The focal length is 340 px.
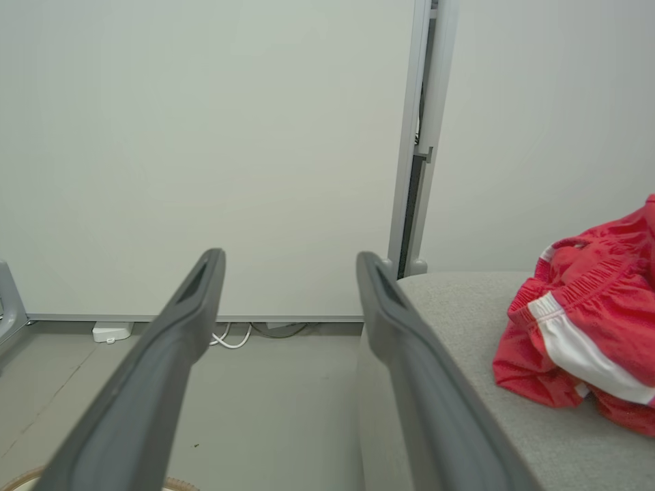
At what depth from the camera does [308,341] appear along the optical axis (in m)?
0.891

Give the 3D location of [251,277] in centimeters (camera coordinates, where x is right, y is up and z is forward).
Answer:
(-18.8, -8.0, 80.3)

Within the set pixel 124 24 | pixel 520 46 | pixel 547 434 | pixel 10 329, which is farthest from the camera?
pixel 10 329

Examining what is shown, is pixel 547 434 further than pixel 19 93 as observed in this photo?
No

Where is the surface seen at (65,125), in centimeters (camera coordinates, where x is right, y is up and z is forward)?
(-54.1, 24.9, 62.8)

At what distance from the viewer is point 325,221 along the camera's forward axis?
0.759 meters

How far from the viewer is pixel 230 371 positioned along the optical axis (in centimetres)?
77.7

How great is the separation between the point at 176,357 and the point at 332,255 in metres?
0.725

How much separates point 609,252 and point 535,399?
13.7 cm

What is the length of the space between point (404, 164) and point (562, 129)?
32.2cm

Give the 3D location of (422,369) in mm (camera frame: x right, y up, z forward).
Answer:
(19, -26, 71)

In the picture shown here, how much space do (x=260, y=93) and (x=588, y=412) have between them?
0.656m

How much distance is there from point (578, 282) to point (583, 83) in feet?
2.016

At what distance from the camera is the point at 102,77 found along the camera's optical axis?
23.67 inches

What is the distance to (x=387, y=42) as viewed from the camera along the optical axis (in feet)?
2.051

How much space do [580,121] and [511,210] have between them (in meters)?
0.213

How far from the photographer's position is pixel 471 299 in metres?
0.446

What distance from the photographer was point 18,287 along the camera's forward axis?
76.7 cm

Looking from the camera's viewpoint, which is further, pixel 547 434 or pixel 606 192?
pixel 606 192

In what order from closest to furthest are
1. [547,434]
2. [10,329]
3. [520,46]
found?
[547,434]
[520,46]
[10,329]

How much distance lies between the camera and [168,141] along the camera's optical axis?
26.01 inches

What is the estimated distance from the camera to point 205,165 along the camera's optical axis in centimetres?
68.7

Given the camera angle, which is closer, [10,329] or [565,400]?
[565,400]
